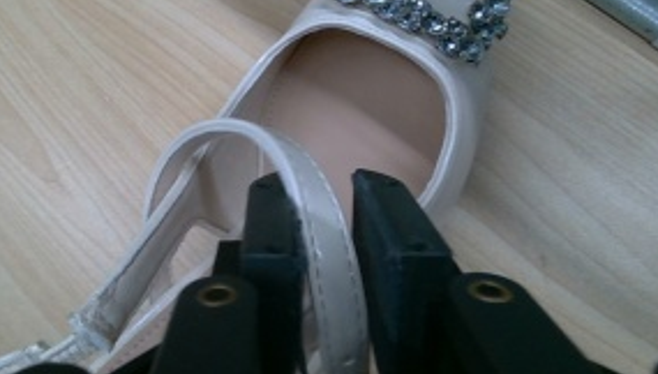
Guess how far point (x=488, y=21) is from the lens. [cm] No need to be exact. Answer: About 15cm
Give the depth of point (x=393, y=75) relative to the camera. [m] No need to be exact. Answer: About 0.19m
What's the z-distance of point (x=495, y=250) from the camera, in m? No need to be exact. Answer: About 0.18m
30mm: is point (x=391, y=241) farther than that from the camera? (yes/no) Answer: Yes
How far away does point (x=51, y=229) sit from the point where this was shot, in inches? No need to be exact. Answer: About 7in
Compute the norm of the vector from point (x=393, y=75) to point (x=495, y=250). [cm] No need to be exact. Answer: About 7cm
